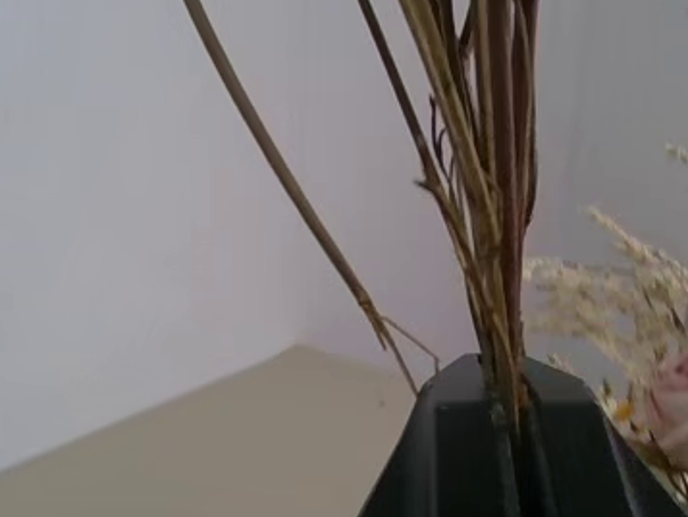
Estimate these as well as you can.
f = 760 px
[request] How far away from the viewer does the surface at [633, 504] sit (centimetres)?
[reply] about 6.4 cm
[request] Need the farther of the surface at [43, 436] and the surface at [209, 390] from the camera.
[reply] the surface at [209, 390]
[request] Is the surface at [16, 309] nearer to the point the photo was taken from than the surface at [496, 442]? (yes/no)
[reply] no
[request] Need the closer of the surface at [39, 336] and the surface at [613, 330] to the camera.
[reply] the surface at [613, 330]
